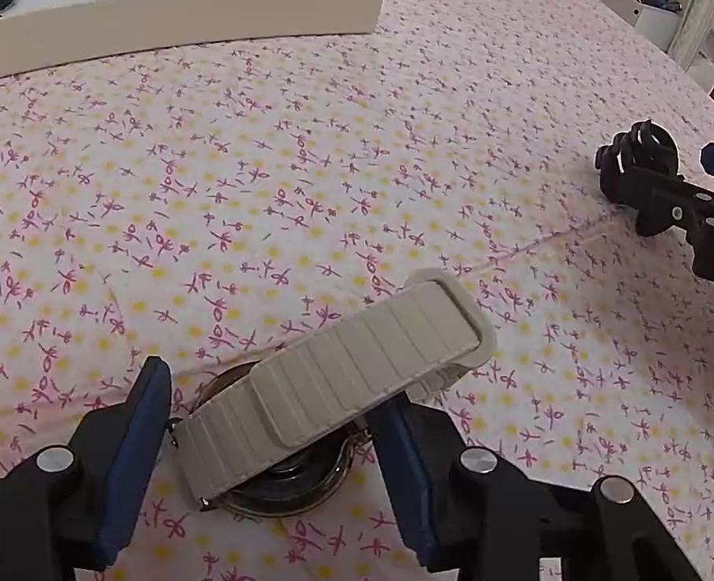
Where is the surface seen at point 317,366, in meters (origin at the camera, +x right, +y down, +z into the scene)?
(-0.008, 0.016, 0.103)

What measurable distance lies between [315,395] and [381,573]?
0.187 ft

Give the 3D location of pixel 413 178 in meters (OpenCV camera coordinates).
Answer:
(0.025, -0.046, 0.202)

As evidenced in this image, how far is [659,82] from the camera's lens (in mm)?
388

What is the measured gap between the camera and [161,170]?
171mm

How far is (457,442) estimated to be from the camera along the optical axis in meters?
0.090

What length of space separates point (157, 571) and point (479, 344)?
9.4cm

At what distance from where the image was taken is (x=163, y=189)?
0.166 metres

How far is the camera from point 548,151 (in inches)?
9.57

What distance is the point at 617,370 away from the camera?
0.170 meters

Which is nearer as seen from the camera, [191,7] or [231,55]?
[191,7]

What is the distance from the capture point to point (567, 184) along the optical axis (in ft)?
0.761

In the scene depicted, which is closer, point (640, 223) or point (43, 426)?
point (43, 426)

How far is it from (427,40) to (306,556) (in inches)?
11.56

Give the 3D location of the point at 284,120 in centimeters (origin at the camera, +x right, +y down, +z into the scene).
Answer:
(-3.0, -7.4, 20.4)

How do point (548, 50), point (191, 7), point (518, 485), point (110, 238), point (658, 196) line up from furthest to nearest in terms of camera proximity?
1. point (548, 50)
2. point (191, 7)
3. point (658, 196)
4. point (110, 238)
5. point (518, 485)

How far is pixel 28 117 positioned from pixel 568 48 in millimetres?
400

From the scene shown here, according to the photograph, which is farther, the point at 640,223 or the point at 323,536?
the point at 640,223

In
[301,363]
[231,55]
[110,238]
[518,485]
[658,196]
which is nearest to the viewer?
[518,485]

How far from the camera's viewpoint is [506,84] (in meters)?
0.280

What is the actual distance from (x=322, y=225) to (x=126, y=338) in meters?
0.079

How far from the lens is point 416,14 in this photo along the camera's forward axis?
0.312 metres
